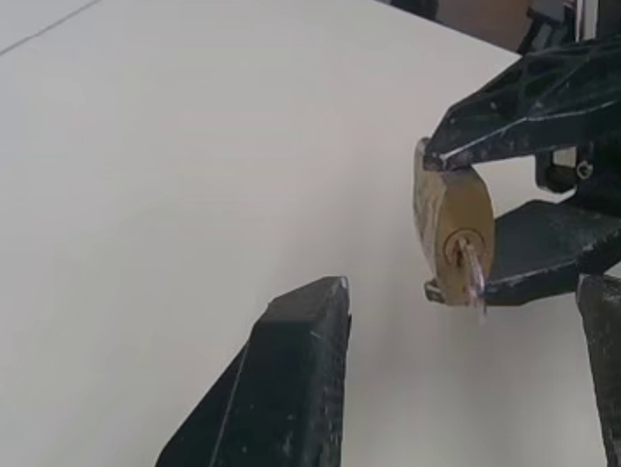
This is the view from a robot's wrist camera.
> how far away is the point at (606, 196) from the camera in this shot
[millimeters] Roughly is fine.
Approximately 164mm
> What's the range from the camera to the point at (460, 252)? [millimeters] Roughly is fine.
Approximately 127mm
> From this vantage point, how far off is the point at (590, 121)? [millimeters] Roughly is fine.
Approximately 135mm
> How much farther from the viewer is the point at (280, 263) than the point at (434, 233)? [millimeters] Roughly is fine.
Approximately 163mm
> How far off is the point at (600, 114) from whoever took this picture? [millimeters] Roughly is fine.
Approximately 136mm
> What's the camera's distance to the point at (572, 46)? [millimeters] Roughly is fine.
Approximately 149mm
